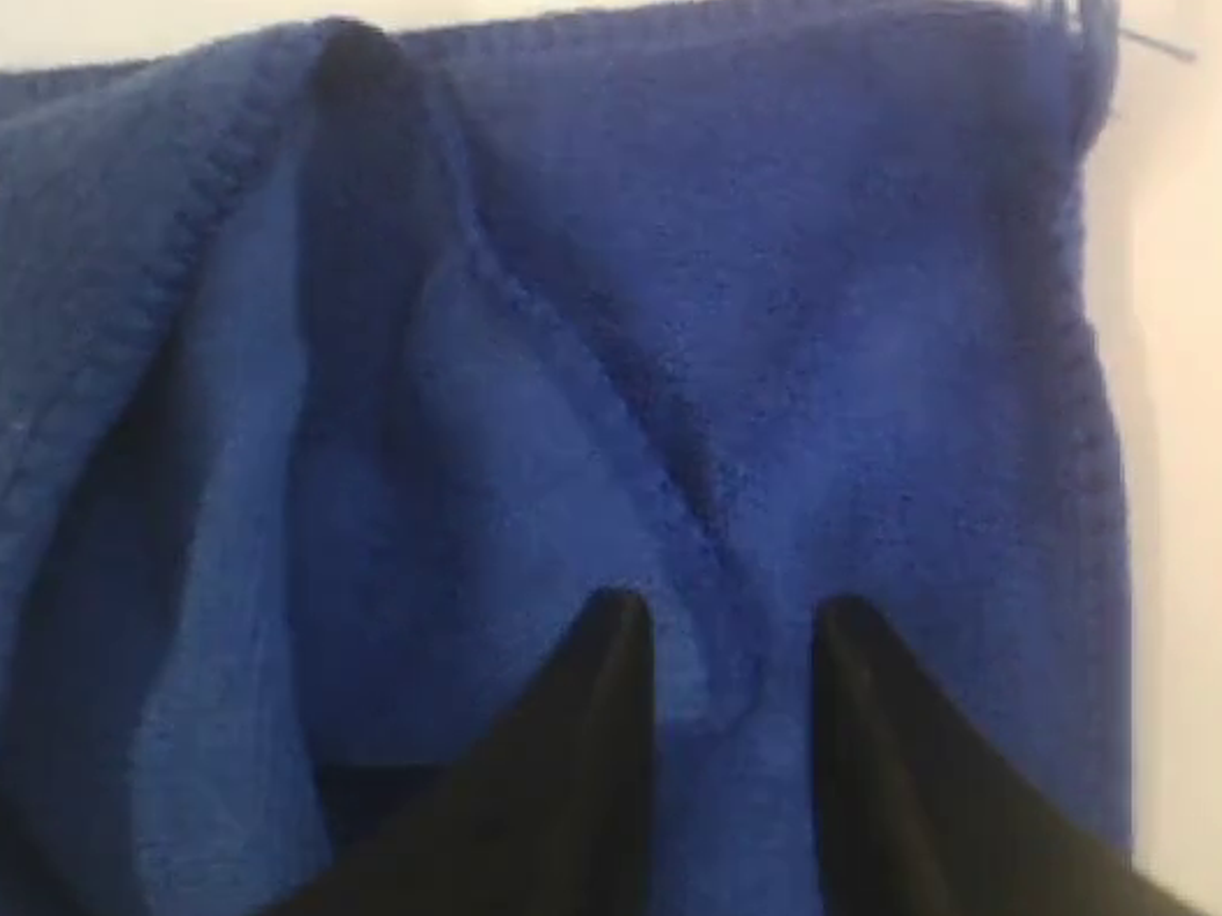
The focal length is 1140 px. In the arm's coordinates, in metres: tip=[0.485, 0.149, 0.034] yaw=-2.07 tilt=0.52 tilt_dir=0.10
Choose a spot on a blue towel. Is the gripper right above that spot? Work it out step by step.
Blue towel: at (397, 344)
Where the gripper would land: (765, 654)
Error right in the picture ≈ -0.051 m
Error up in the picture ≈ 0.037 m
Picture right, in the arm's axes = (cos(yaw), sin(yaw)) = (cos(-2.07), sin(-2.07)) = (-0.479, -0.878)
Picture up, in the arm's axes = (-sin(yaw), cos(yaw)) = (0.878, -0.479)
Move = error right × picture right + error up × picture up = -0.051 × (-0.479, -0.878) + 0.037 × (0.878, -0.479) = (0.057, 0.027) m
New position = tip + move = (0.485, 0.149) + (0.057, 0.027) = (0.542, 0.176) m
Distance to move = √(0.057² + 0.027²) = 0.063 m
Lined up (within 0.02 m)? 0.063 ≥ 0.02, so no
